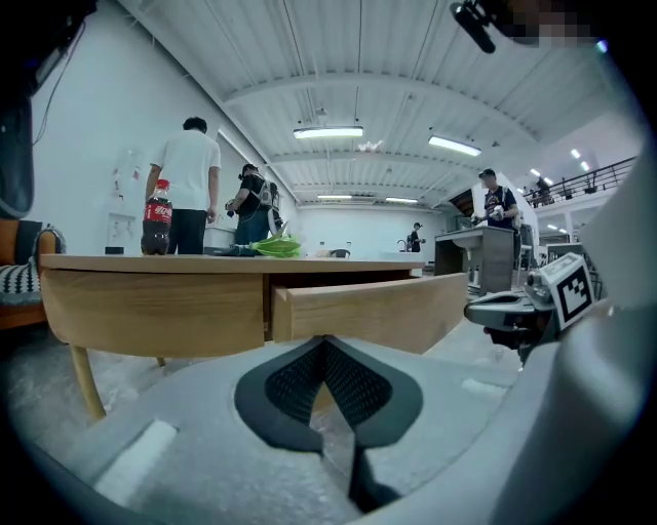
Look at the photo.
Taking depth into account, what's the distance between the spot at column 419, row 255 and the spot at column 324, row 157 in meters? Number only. 2.93
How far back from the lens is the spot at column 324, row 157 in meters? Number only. 3.21
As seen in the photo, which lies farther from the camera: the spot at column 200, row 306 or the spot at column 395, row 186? spot at column 395, row 186
